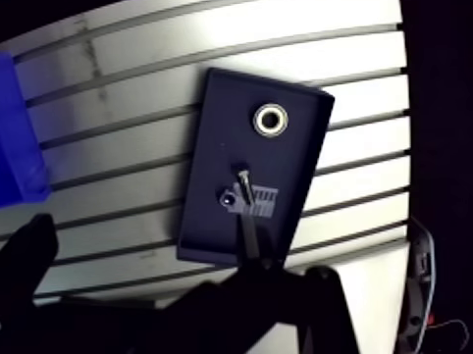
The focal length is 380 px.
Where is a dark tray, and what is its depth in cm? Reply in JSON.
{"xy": [280, 157], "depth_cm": 39.6}
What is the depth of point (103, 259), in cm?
44.5
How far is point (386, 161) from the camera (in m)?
0.413
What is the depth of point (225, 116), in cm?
37.6
